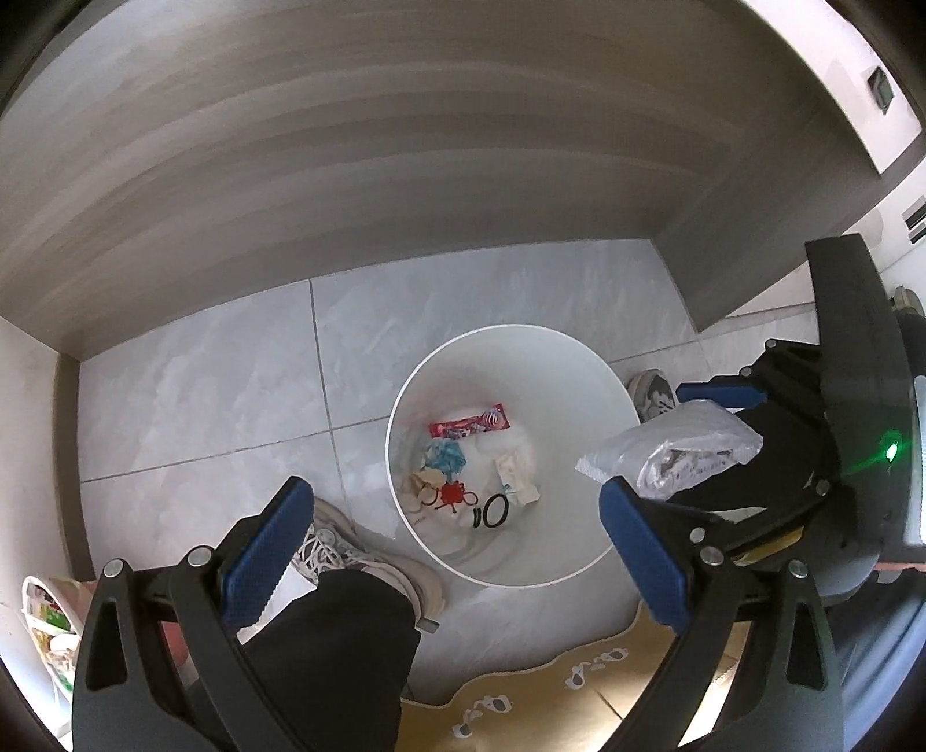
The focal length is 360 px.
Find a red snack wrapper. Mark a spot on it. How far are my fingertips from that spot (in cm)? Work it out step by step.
Where the fingertips would meet: pixel (458, 479), depth ≈ 13.1 cm
Red snack wrapper: pixel (493, 419), depth ≈ 54.0 cm
Forward = object depth − fingertip depth = 54.0 − 13.1 = 40.9 cm
Right of the fingertips ≈ 5.3 cm
Down from the fingertips ≈ 1.5 cm
Distance = √(forward² + right² + down²) = √(40.9² + 5.3² + 1.5²) = 41.3 cm
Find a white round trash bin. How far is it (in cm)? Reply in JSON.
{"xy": [564, 400], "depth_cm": 42.0}
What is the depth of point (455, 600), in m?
0.486
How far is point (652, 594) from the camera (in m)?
0.069
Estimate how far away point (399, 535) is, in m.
0.509
